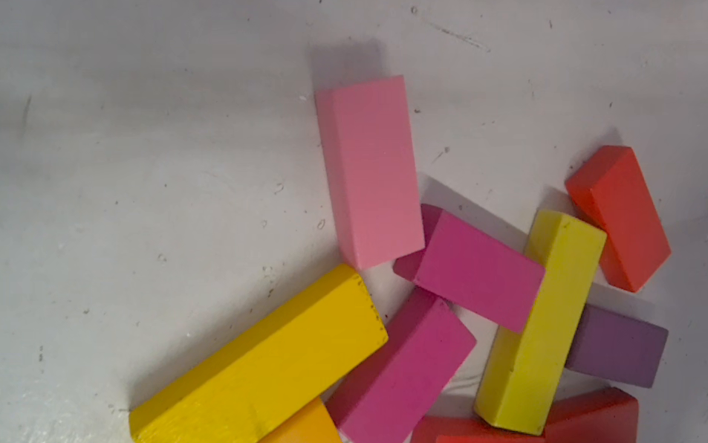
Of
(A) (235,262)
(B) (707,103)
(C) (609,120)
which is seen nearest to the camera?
(A) (235,262)

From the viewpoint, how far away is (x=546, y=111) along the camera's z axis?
0.223m

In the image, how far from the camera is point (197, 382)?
0.161 m

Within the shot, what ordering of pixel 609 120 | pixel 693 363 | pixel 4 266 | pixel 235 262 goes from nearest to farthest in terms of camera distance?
1. pixel 4 266
2. pixel 235 262
3. pixel 609 120
4. pixel 693 363

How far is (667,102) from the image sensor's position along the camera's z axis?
10.10 inches

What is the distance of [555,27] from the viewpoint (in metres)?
0.217

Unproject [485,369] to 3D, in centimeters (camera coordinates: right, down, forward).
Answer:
(5.6, 6.0, 23.1)

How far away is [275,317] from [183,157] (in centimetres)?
6.0

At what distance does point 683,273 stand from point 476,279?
0.149 meters

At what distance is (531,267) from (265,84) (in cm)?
12.8

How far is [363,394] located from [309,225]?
6.1 centimetres

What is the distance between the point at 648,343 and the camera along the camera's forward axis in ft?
0.844

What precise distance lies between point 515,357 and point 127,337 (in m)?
0.154

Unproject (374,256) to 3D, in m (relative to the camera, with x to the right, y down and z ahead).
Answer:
(0.006, 0.011, 0.179)

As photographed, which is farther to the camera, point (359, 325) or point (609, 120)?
point (609, 120)

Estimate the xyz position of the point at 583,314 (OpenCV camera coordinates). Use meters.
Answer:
(0.101, 0.039, 0.241)

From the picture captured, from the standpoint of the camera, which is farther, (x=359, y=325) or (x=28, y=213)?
(x=359, y=325)

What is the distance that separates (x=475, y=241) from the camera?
199 millimetres

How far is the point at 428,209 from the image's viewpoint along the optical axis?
7.66 inches

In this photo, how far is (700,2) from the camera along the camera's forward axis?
25.5cm

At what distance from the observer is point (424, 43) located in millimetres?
190

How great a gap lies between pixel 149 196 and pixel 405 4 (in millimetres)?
111

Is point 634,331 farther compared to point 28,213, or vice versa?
point 634,331
